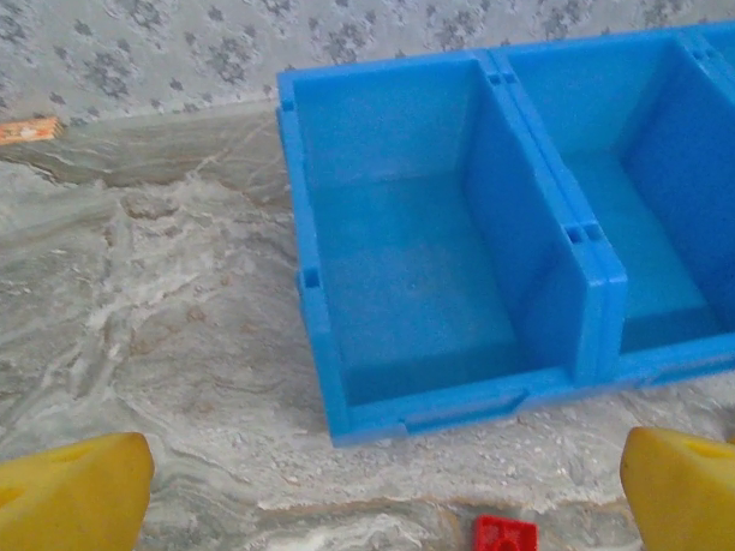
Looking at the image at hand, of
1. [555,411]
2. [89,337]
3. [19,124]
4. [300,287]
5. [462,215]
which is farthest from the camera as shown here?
[19,124]

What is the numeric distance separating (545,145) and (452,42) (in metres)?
0.27

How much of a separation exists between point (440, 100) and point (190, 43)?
25.5cm

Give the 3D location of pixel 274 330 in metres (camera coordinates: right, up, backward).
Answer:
(-0.068, -0.041, -0.348)

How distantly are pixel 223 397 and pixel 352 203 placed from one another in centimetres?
18.7

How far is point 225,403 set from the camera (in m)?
0.32

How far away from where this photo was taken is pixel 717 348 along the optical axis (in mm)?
275

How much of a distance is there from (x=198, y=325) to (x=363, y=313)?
122 mm

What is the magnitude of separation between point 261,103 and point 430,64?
232mm

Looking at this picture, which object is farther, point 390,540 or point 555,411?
point 555,411

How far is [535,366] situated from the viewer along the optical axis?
0.31 metres

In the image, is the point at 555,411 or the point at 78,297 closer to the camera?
the point at 555,411

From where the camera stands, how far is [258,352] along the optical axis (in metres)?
0.34

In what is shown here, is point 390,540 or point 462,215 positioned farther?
point 462,215

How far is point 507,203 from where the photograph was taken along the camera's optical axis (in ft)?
1.04

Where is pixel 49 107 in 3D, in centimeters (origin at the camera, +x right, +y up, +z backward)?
(-31.8, 16.8, -47.4)

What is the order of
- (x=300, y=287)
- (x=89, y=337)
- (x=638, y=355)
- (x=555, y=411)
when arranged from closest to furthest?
(x=300, y=287), (x=638, y=355), (x=555, y=411), (x=89, y=337)

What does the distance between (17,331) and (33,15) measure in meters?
0.27

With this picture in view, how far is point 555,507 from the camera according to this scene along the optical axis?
28.0cm

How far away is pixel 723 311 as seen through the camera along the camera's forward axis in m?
0.34

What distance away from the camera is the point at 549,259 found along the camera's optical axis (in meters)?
0.27

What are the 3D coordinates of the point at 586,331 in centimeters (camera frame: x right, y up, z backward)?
(11.6, -3.0, -24.7)

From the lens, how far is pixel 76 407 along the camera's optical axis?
0.32 m
